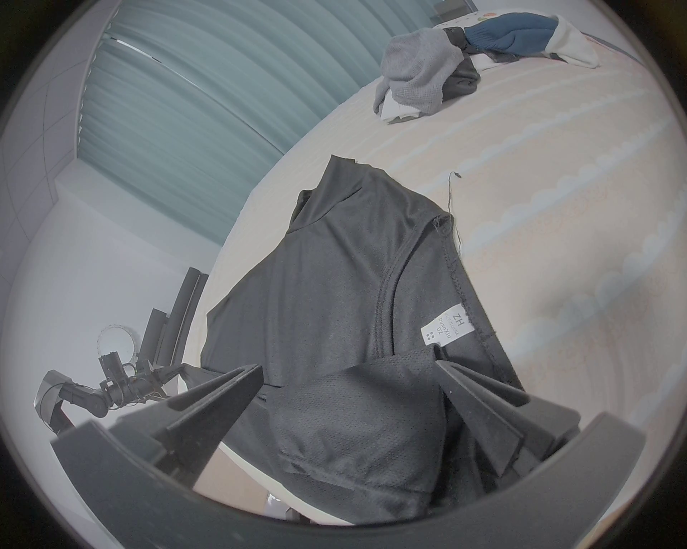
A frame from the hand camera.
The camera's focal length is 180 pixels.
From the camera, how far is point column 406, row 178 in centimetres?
19.4
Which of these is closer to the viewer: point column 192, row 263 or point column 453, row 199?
point column 453, row 199
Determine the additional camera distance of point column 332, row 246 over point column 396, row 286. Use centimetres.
7.7
